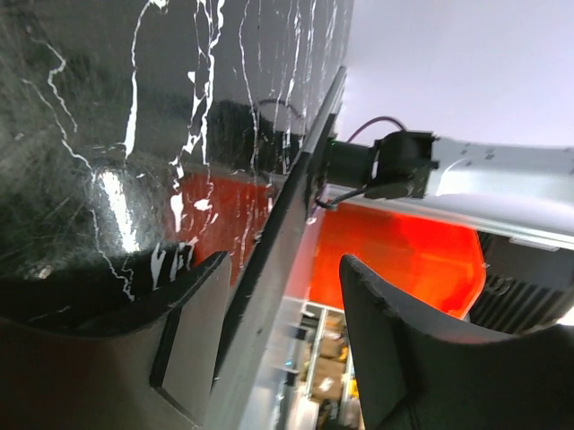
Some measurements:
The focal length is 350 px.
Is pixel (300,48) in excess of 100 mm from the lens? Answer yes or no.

yes

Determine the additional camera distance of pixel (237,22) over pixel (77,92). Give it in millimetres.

67 mm

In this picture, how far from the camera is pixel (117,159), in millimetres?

80 mm

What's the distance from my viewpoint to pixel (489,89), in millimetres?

674 mm

